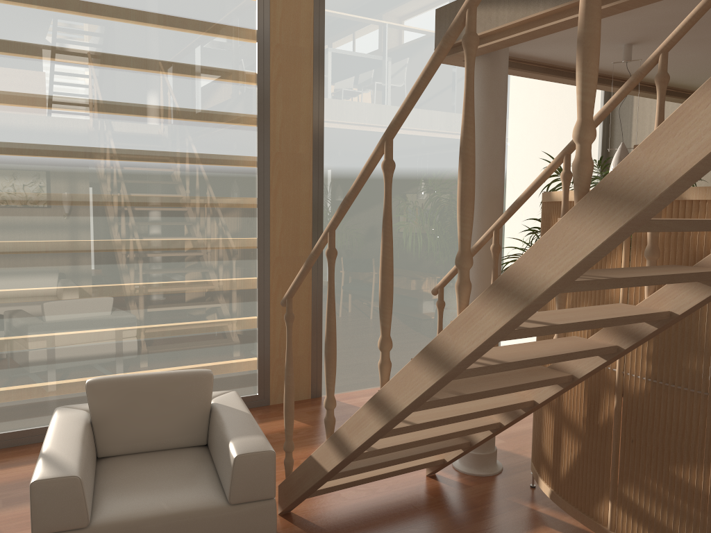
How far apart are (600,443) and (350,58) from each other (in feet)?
11.4

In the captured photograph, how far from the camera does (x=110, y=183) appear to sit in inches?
161

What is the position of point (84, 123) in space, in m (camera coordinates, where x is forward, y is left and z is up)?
(3.98, 1.75, 0.92)

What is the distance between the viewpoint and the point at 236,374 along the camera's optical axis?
15.3 ft

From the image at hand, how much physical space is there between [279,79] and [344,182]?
945 mm

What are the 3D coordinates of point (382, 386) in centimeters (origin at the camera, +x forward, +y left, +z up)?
(222, -10, -44)

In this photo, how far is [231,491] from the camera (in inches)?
95.0

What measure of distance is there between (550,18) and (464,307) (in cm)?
177

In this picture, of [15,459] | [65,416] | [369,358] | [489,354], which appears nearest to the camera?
[489,354]

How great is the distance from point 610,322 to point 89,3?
3673 millimetres

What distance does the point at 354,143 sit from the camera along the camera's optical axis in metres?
5.03

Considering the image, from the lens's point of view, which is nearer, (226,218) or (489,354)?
(489,354)

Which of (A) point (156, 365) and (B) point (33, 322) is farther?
(A) point (156, 365)

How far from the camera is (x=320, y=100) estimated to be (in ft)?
15.8

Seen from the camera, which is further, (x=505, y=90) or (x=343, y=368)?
(x=343, y=368)

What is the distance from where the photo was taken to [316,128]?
4828mm

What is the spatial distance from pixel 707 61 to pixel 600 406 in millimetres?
2422

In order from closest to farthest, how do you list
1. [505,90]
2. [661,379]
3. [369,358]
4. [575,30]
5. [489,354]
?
[489,354], [661,379], [575,30], [505,90], [369,358]

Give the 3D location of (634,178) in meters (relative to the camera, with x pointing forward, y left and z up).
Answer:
(1.33, -0.60, 0.19)

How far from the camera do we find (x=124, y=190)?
414cm

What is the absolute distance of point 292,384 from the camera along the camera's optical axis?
2994 millimetres

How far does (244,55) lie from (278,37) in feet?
1.02

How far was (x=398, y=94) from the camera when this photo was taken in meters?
5.21
